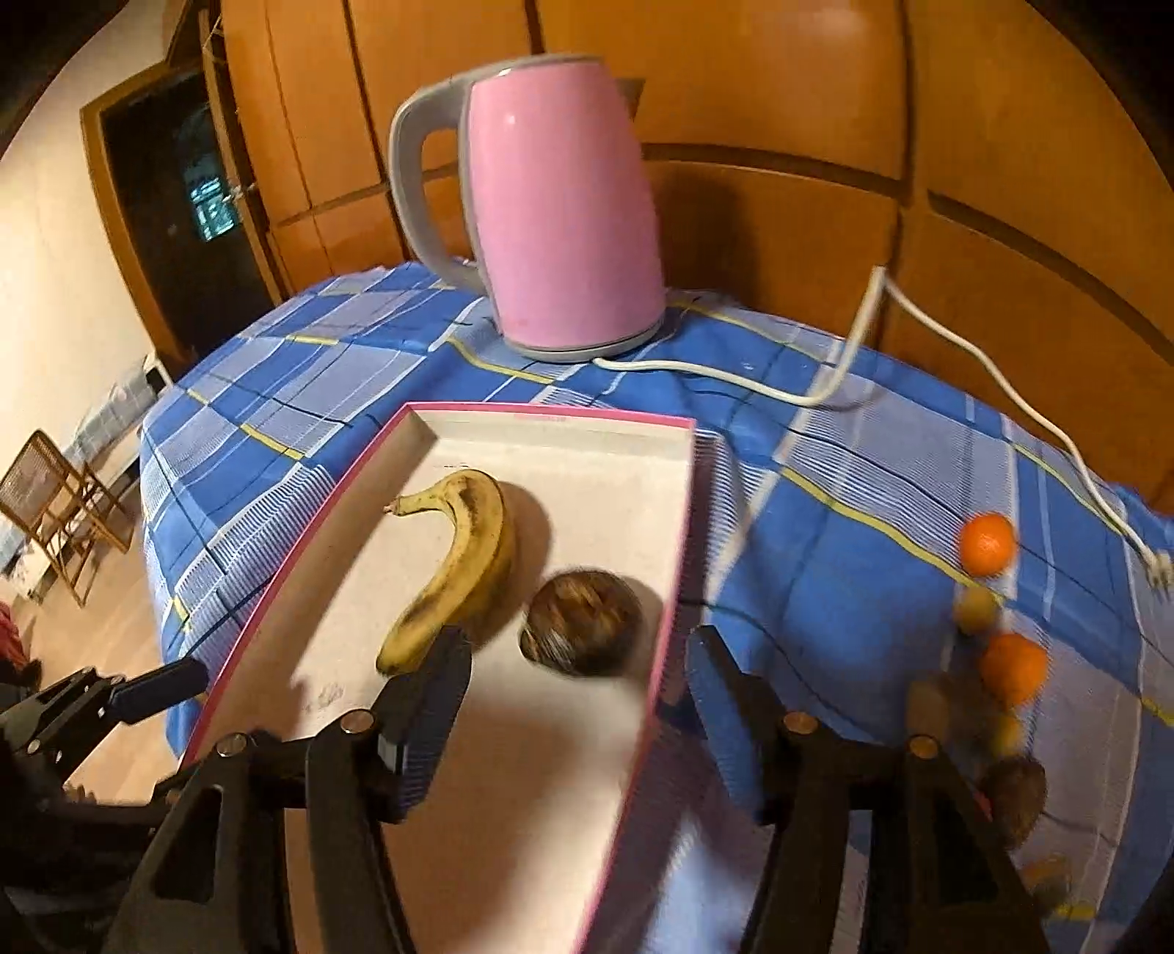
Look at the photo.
(1) Which vertical direction in the frame gets the pink kettle at 556,197 over to the dark brown round fruit at 585,617?
Solution: Down.
(2) Down or up in the picture: which way must the pink kettle at 556,197 go to end up at the blue checked cloth at 821,561?
Solution: Down.
(3) Relative to where the pink kettle at 556,197 is, is the dark brown round fruit at 585,617 farther from the lens or closer to it?
Solution: Closer.
